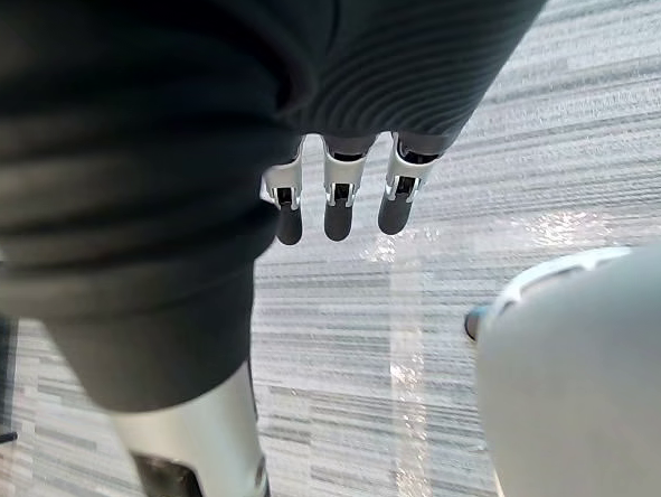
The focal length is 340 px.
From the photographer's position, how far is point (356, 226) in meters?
0.618

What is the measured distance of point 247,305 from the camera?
0.067 metres

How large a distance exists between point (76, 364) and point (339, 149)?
99 mm

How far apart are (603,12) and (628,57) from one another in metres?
0.080

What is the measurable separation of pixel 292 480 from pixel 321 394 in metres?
0.171

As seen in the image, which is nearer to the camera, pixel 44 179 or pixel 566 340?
pixel 44 179

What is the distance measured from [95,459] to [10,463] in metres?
0.450

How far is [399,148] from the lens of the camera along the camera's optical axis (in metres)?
0.135

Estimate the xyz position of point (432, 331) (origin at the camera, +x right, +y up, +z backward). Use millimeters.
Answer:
(162, -133, -541)

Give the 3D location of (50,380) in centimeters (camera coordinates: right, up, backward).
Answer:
(-82.0, -38.5, -94.0)

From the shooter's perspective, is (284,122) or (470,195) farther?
(470,195)

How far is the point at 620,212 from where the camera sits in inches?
18.47

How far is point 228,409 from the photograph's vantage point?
6.3 cm

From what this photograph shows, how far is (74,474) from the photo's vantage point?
33.33 inches

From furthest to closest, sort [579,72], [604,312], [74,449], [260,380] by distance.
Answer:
[74,449] > [260,380] > [579,72] > [604,312]

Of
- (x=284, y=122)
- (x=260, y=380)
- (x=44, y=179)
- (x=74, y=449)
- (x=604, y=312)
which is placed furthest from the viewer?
(x=74, y=449)

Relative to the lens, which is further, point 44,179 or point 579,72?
point 579,72

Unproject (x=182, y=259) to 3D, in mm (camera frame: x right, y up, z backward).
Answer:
(-22, -2, -49)

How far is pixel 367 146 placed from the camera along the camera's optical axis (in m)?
0.126

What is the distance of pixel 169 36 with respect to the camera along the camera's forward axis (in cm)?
3.9

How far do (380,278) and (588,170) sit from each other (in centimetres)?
32.8

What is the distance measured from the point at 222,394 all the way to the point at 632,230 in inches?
22.85

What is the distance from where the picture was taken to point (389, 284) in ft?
1.897
